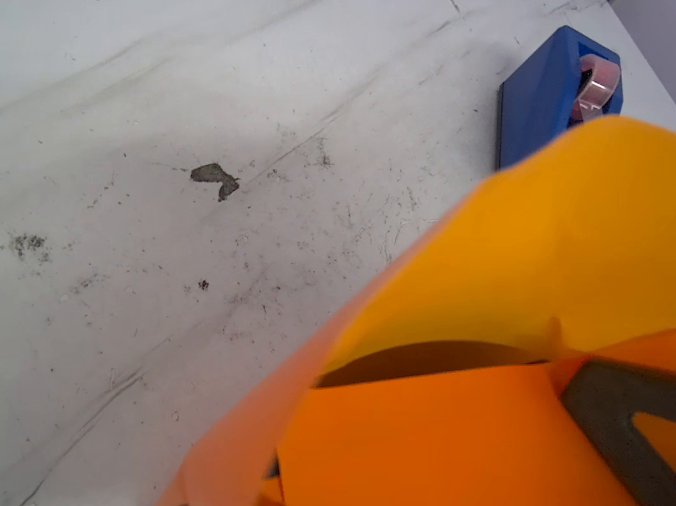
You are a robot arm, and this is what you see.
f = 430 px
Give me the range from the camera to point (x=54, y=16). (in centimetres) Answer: Somewhere near 27.4 cm.
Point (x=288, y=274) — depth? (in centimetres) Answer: About 27.5 cm.
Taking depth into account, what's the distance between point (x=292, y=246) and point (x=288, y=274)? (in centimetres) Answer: Around 2.0 cm, point to point.
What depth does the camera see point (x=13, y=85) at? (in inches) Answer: Looks like 9.4 in.
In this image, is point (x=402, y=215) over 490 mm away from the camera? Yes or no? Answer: No
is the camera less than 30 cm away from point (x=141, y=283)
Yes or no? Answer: Yes
